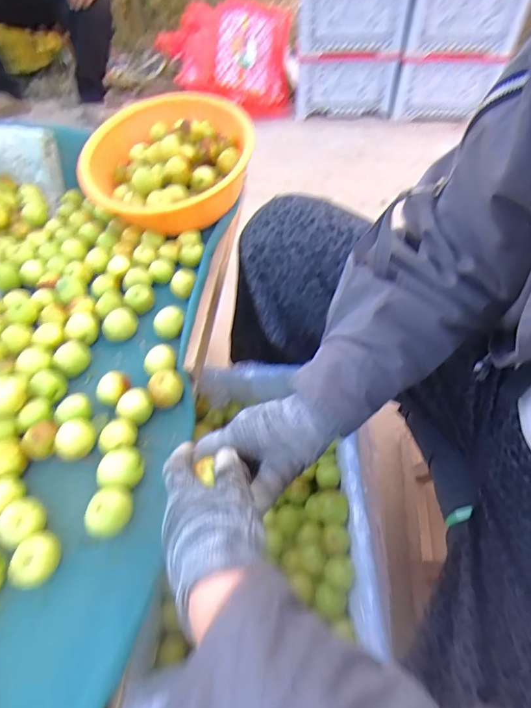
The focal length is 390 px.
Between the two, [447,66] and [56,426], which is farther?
[447,66]

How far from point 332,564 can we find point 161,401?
0.30 m

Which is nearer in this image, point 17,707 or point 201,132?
point 17,707

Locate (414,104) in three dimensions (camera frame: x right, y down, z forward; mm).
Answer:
(671, -1126, 1741)

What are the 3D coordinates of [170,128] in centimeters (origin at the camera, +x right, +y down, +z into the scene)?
(-16.7, -39.4, 67.8)

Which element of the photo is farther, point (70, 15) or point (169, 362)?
point (70, 15)

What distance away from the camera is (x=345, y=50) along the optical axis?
1.62 meters

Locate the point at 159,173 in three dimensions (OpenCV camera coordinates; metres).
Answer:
(-0.162, -0.276, 0.591)

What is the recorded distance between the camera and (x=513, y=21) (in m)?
1.48

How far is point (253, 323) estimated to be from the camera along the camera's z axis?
0.65 meters

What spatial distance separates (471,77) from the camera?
1.63 metres

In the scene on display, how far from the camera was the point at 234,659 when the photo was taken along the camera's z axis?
170 millimetres

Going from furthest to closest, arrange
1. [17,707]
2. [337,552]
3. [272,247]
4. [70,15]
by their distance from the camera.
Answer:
[70,15]
[337,552]
[272,247]
[17,707]

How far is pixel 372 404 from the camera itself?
0.33 m

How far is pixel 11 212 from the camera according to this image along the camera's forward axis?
24.56 inches

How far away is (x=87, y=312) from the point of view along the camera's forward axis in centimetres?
49.7

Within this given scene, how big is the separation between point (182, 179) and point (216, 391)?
1.115 feet

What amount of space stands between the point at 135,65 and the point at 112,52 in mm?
407

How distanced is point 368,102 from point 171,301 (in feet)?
5.67

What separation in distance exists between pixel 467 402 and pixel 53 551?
0.41 m

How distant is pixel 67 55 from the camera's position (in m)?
2.09

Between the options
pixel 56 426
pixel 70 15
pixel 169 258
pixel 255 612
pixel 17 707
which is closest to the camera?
pixel 255 612

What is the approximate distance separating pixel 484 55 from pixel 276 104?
0.89 meters
